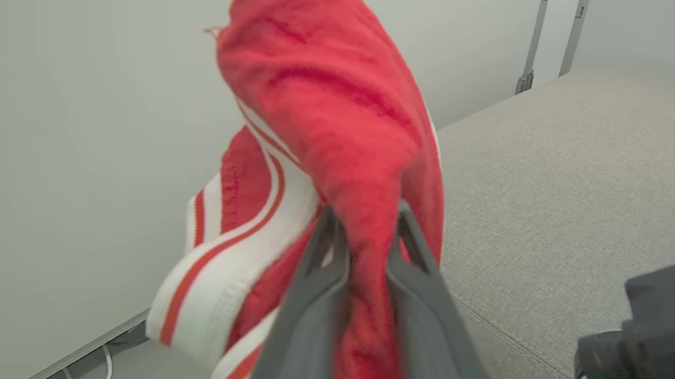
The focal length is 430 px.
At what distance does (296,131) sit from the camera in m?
0.087

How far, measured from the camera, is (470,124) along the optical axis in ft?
2.467

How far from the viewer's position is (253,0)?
0.095 m

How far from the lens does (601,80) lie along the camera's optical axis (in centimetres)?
93.6

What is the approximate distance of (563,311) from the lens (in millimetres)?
385

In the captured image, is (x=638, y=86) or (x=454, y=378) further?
(x=638, y=86)

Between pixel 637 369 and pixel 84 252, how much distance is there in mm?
706

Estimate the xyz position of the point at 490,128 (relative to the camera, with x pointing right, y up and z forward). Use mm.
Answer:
(268, 107, 716)

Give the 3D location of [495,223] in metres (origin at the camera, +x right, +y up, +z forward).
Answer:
(0.188, -0.041, 0.486)

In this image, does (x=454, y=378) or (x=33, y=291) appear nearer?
(x=454, y=378)

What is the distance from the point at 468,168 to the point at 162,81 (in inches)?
17.90

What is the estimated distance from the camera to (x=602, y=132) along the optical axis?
0.669 m

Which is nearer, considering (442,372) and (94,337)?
(442,372)

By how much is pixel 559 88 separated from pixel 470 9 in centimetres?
31.2

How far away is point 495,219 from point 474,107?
85.6 cm

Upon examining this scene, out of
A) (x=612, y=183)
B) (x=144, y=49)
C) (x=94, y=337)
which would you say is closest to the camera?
(x=612, y=183)

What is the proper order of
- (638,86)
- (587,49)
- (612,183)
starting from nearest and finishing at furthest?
(612,183) < (638,86) < (587,49)

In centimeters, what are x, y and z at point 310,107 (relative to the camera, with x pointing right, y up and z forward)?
(-0.5, 1.7, 8.9)

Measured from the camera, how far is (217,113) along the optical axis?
704 mm

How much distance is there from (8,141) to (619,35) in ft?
4.651

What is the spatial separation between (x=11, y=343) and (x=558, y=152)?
83.9cm

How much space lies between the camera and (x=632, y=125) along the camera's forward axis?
693 mm

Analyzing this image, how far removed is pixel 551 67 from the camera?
133.6 cm
